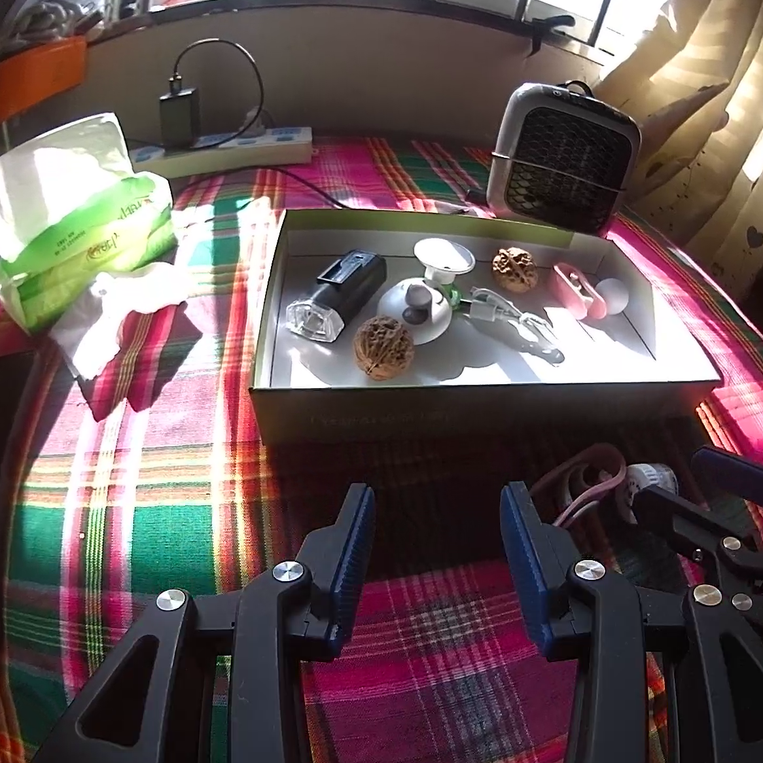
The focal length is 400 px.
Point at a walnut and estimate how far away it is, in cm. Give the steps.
Pixel: (383, 349)
Edge pixels: (355, 361), (409, 334)
Span in pixels = √((409 − 355)² + (361 − 334)²) = 60 px
Actual span ≈ 2.7 cm
Depth = focal length × actual span ÷ span in pixels = 400 × 2.7 ÷ 60 = 18.0 cm
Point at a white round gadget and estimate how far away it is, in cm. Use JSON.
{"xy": [412, 301], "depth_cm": 19.7}
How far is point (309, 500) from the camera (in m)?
0.145
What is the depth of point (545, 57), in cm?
44.6
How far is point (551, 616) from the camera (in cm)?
6.9
